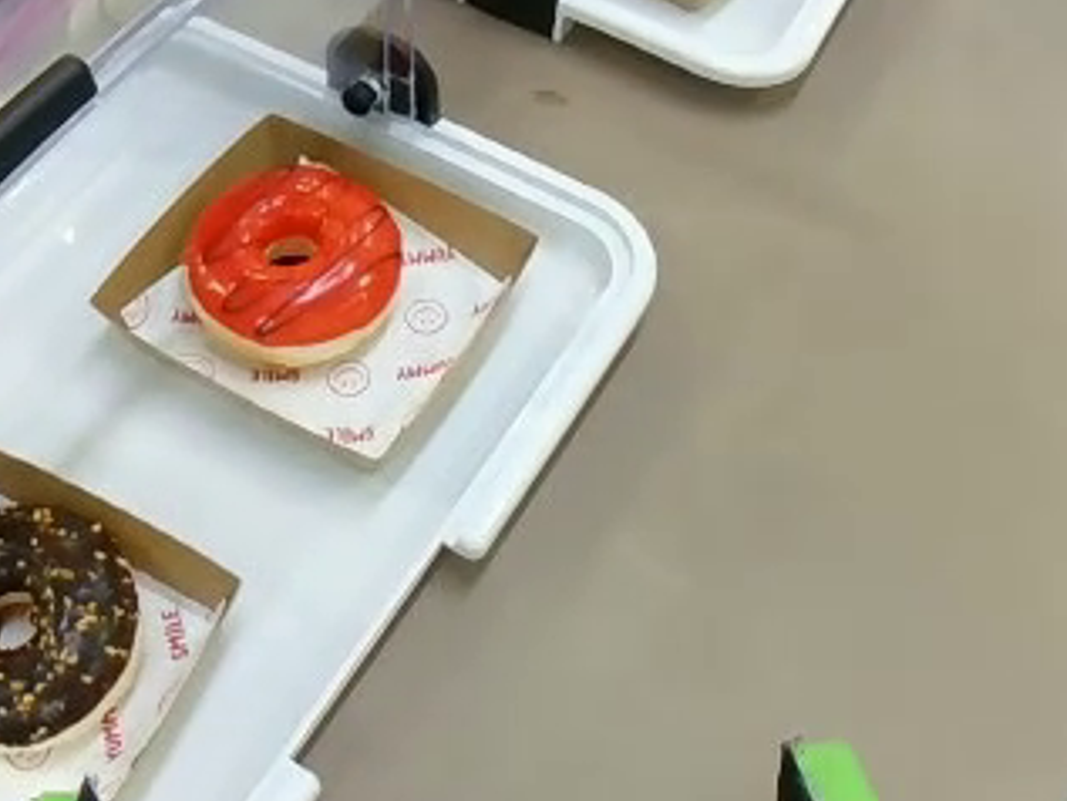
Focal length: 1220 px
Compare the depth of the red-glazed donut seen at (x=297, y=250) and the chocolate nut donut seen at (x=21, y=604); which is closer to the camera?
the chocolate nut donut

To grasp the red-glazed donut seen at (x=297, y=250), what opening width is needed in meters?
about 0.089m

